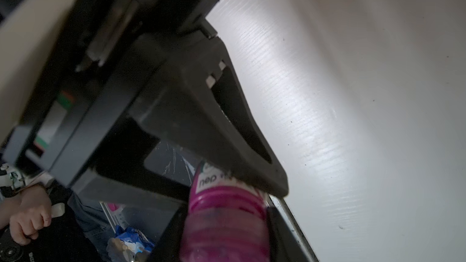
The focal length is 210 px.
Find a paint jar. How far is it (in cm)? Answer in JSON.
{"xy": [225, 239], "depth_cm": 7.6}
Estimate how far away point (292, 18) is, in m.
0.196
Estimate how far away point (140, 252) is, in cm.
47.2
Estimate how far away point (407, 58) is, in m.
0.161
